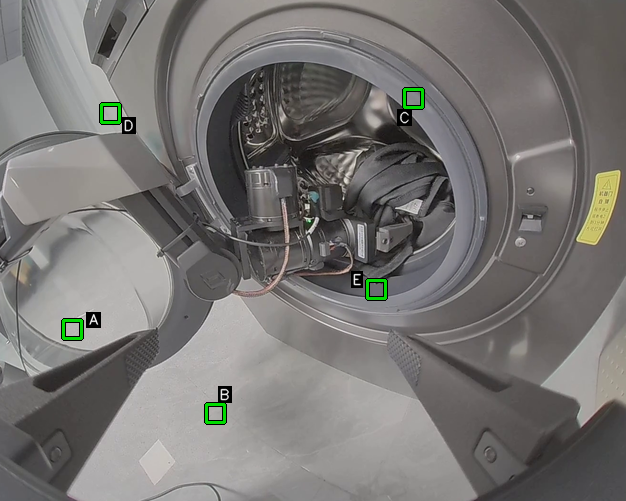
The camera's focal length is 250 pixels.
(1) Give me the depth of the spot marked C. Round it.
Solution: 0.13 m.
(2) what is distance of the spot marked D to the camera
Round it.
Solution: 1.17 m.
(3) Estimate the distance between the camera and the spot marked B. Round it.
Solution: 0.56 m.
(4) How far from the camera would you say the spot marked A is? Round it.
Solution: 0.29 m.
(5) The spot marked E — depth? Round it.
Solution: 0.33 m.
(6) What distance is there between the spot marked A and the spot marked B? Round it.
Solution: 0.41 m.
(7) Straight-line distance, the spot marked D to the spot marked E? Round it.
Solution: 1.94 m.
